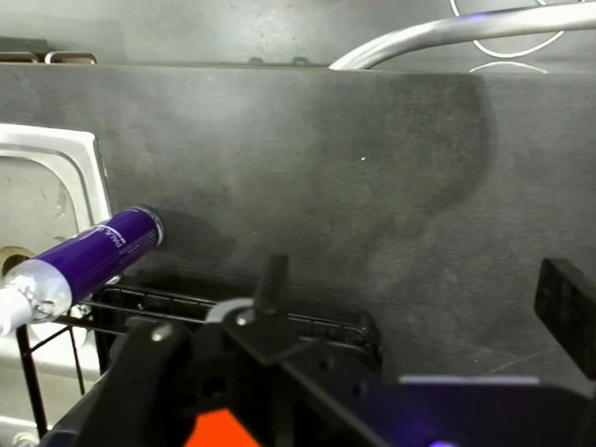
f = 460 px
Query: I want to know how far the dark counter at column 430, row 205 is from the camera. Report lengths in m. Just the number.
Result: 0.387
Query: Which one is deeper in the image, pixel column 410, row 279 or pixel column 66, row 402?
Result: pixel column 66, row 402
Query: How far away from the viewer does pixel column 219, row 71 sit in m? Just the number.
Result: 0.398
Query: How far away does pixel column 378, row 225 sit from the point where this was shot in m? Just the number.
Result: 0.407
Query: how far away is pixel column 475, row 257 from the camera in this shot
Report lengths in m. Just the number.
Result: 0.391
